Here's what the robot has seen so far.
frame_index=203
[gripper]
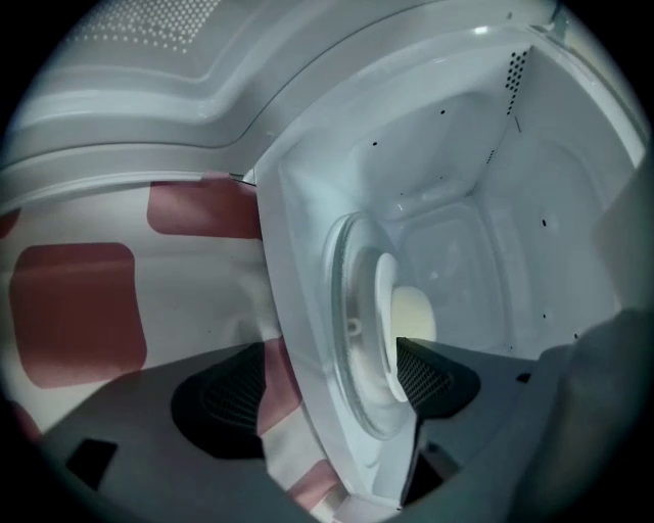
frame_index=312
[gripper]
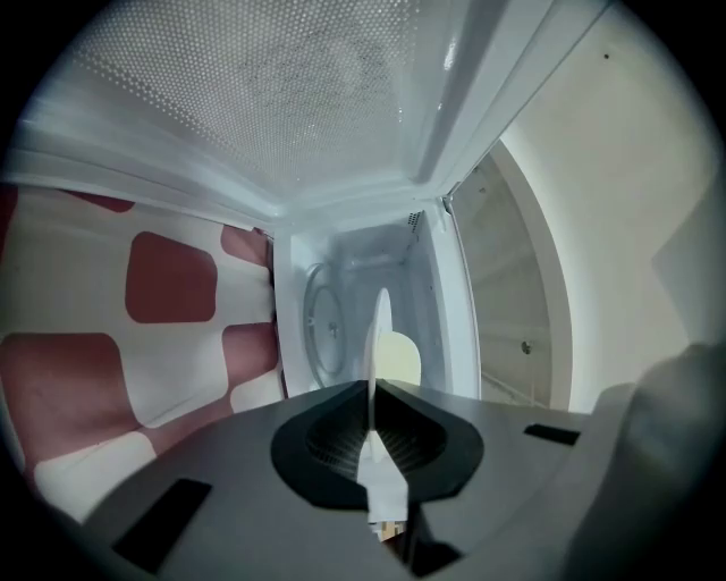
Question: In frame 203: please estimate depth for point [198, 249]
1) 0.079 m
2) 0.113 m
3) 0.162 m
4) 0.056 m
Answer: 1) 0.079 m

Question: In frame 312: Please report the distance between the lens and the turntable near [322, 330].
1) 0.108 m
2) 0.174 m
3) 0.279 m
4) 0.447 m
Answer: 3) 0.279 m

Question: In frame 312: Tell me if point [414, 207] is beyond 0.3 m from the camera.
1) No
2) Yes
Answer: 1) No

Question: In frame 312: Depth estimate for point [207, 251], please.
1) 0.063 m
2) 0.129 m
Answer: 2) 0.129 m

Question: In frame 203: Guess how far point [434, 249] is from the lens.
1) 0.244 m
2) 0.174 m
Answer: 1) 0.244 m

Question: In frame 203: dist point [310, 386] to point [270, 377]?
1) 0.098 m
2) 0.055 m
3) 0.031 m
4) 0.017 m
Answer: 3) 0.031 m

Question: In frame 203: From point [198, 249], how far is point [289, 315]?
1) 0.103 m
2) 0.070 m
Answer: 2) 0.070 m

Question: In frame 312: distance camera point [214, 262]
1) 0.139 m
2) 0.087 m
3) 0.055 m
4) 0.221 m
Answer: 1) 0.139 m

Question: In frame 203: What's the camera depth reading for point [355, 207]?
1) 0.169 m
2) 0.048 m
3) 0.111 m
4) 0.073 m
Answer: 1) 0.169 m

